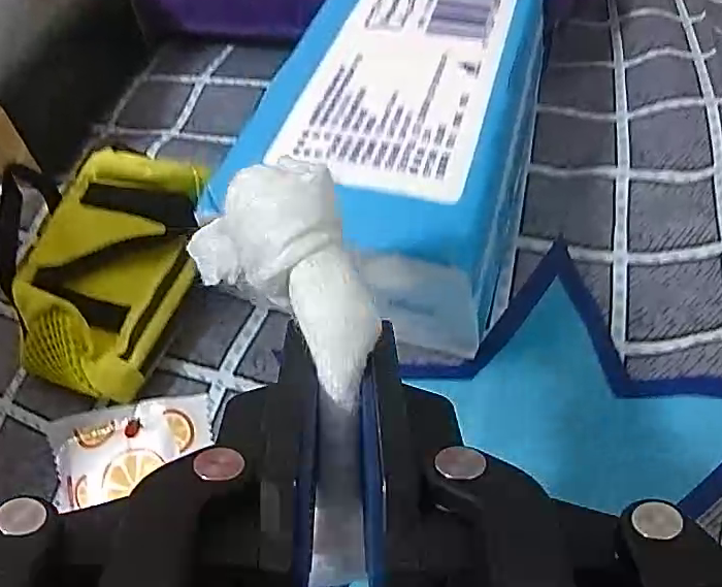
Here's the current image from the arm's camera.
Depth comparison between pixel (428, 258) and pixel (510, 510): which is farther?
pixel (428, 258)
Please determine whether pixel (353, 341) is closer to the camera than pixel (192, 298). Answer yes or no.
yes
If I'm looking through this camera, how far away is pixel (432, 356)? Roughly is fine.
around 214 mm
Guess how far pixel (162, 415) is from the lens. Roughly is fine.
around 208 mm
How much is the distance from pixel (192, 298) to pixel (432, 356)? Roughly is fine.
around 93 mm
